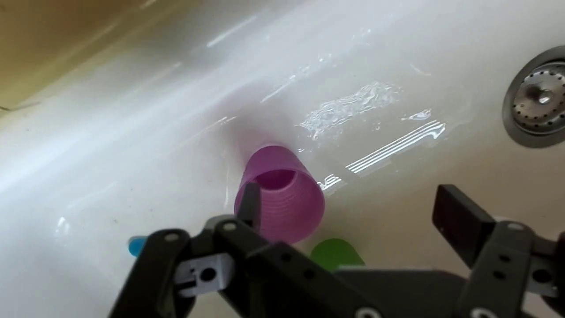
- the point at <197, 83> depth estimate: 12.0 in
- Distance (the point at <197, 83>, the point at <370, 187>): 8.5 in
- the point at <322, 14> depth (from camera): 11.5 in
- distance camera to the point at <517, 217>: 15.9 in
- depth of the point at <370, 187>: 14.5 in
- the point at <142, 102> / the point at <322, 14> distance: 7.3 in
